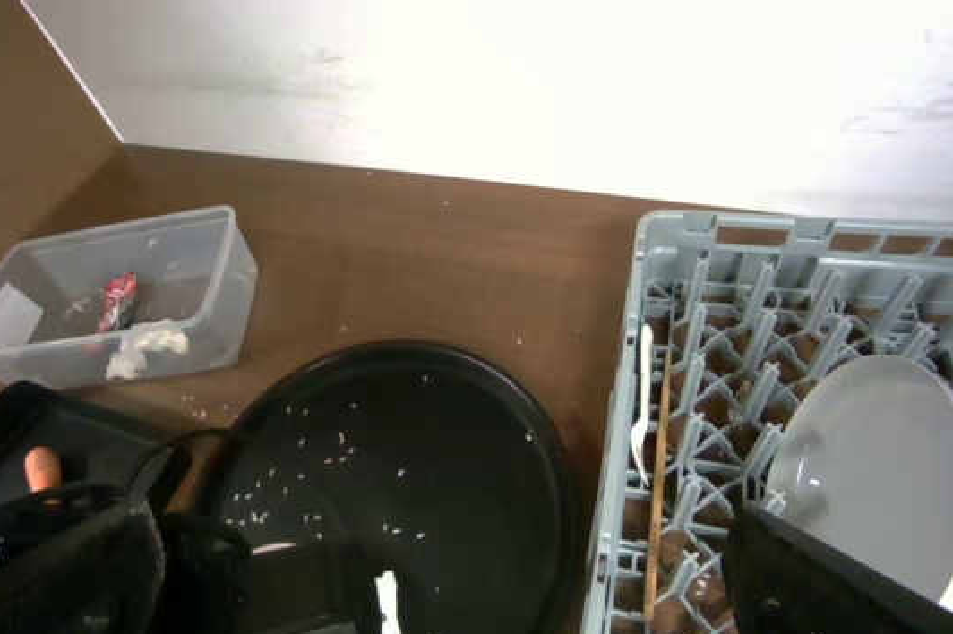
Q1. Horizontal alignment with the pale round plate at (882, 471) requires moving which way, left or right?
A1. right

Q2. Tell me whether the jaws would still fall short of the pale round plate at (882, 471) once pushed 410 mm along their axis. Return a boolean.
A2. false

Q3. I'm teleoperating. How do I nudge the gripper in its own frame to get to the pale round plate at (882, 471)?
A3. right 284 mm; down 168 mm; forward 223 mm

